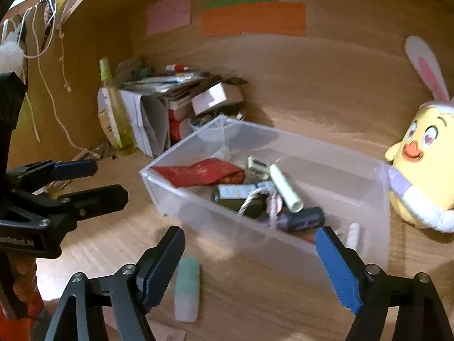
The range from the camera to the dark bottle is 0.21 m.
The width across the dark bottle works out to 0.02 m.
In this image, the depth of the mint tube is roughly 0.16 m.
